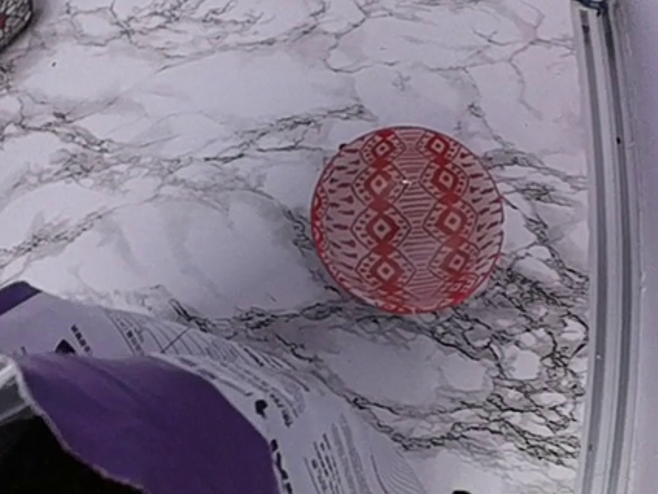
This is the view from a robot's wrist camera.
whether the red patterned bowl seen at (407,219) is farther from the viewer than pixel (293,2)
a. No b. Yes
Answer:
a
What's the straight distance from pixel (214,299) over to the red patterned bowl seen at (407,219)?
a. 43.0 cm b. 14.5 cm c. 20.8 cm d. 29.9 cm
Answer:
b
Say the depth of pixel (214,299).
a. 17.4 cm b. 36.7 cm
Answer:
b
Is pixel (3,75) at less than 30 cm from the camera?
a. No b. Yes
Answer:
a
